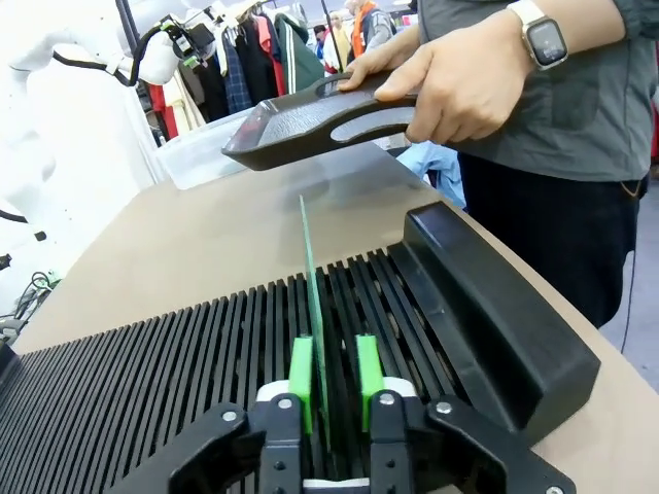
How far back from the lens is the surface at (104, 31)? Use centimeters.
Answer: The distance between the lens and the surface at (104, 31) is 68.3cm.
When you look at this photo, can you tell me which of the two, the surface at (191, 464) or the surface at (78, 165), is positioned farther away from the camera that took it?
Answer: Of the surface at (191, 464) and the surface at (78, 165), the more remote from the camera is the surface at (78, 165).
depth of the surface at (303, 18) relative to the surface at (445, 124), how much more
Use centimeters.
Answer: Behind the surface at (445, 124), at a greater camera distance, sits the surface at (303, 18), by 147.9cm.
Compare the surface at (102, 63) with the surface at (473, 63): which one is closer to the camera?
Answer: Of the two, the surface at (102, 63) and the surface at (473, 63), the one nearest the camera is the surface at (473, 63).
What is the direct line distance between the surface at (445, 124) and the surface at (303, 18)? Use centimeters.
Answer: The direct distance between the surface at (445, 124) and the surface at (303, 18) works out to 192.1cm.
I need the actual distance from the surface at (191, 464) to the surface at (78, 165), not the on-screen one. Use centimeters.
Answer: The direct distance between the surface at (191, 464) and the surface at (78, 165) works out to 214.5cm.
